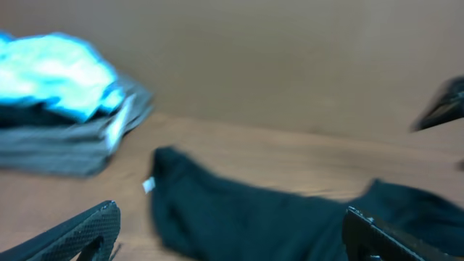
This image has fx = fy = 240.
<question>Is the black garment at column 226, row 220 higher or lower than the gripper's aim point in the wrist camera, and by what distance?</question>
<answer>I'd say 17 cm down.</answer>
<question>What's the distance from the claw tips to the small white tag at column 148, row 183?</question>
<answer>31 cm.</answer>
<question>So how far away from us is the black garment at column 226, row 220 in this picture?</question>
<answer>I'd estimate 32 cm.</answer>
